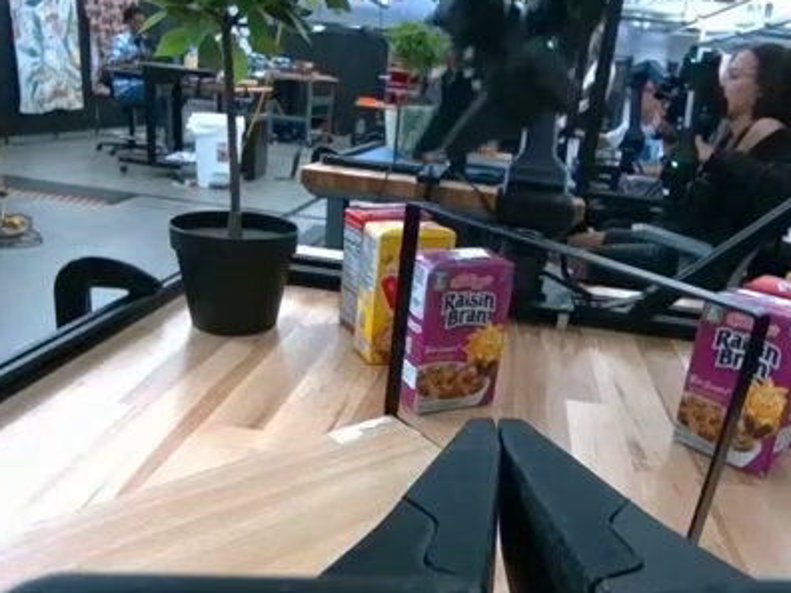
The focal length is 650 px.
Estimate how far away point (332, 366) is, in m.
0.599
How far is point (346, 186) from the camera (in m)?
1.860
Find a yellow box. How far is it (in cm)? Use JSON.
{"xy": [384, 232], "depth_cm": 56.9}
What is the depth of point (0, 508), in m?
0.366
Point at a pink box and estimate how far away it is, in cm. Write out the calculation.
Position in the image: (460, 304)
Edges: (450, 407), (465, 250)
Span in the image = sqrt((465 - 450)^2 + (407 - 250)^2) = 158 px
True span: about 13.1 cm
Depth = focal length * true span / span in the image = 650 * 13.1 / 158 = 53.9 cm
